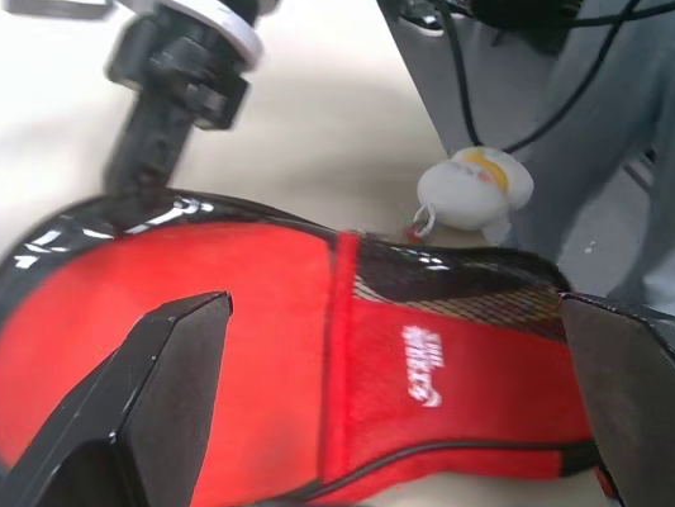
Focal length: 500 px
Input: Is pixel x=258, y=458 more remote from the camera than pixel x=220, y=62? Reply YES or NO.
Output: NO
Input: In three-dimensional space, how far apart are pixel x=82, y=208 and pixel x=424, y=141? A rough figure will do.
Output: about 238 millimetres
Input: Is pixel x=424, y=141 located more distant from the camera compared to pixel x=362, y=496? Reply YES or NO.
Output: YES
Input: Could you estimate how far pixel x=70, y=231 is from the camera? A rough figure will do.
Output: about 252 millimetres
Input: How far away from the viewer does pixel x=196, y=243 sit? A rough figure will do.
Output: about 258 millimetres
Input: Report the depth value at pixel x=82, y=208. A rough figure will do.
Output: about 258 millimetres
